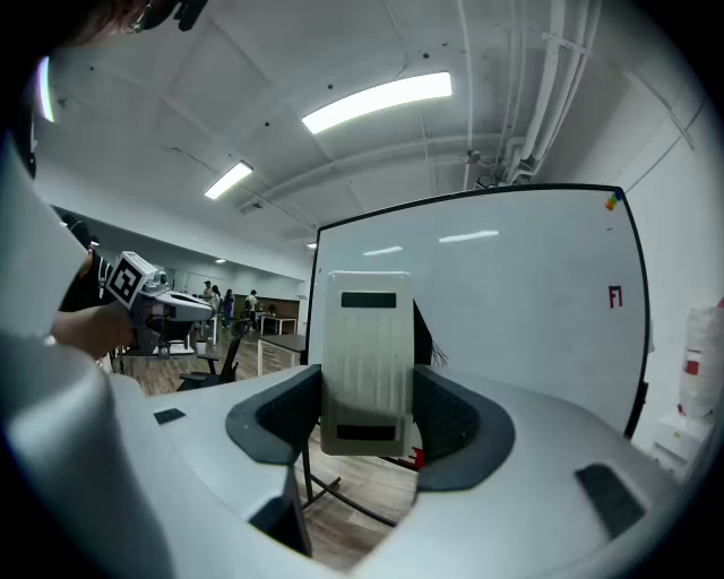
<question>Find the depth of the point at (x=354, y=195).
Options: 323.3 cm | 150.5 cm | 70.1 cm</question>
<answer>323.3 cm</answer>
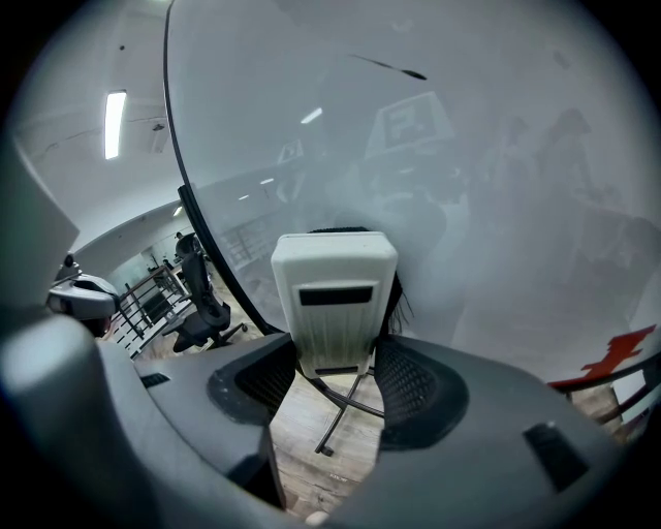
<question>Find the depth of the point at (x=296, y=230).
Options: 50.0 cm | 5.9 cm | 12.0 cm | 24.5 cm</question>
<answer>12.0 cm</answer>
